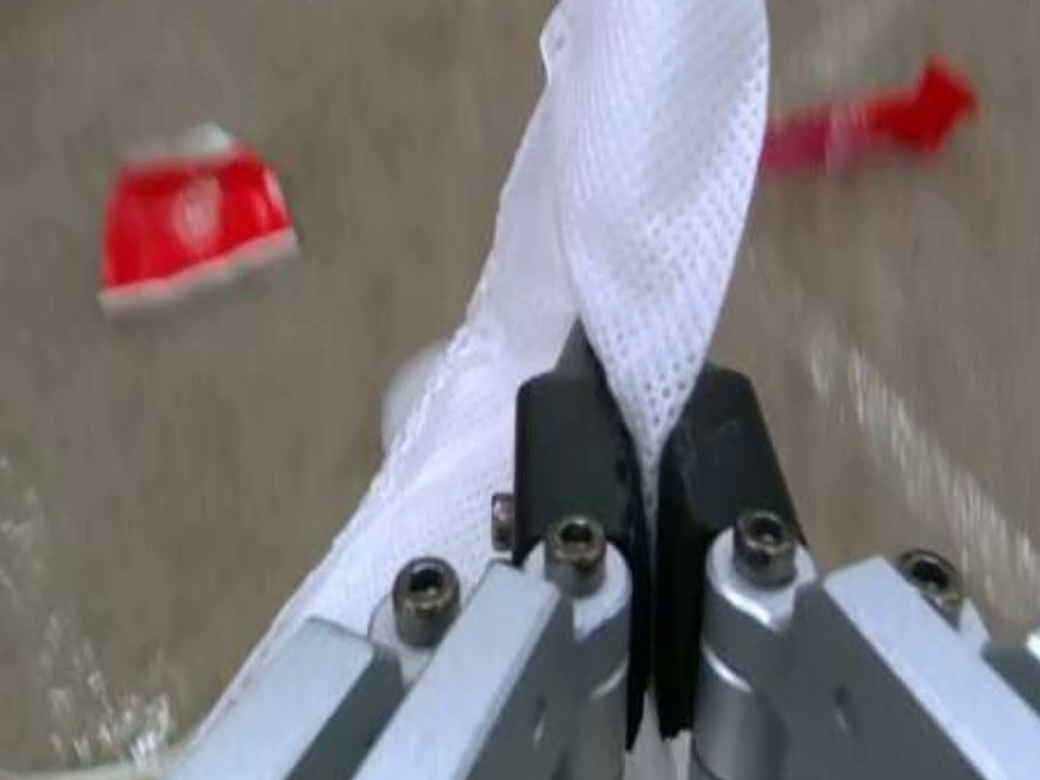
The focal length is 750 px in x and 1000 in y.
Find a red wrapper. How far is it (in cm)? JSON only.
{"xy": [195, 212], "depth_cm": 65.5}
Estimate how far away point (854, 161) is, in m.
0.66
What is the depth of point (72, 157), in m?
0.73
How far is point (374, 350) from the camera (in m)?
0.63
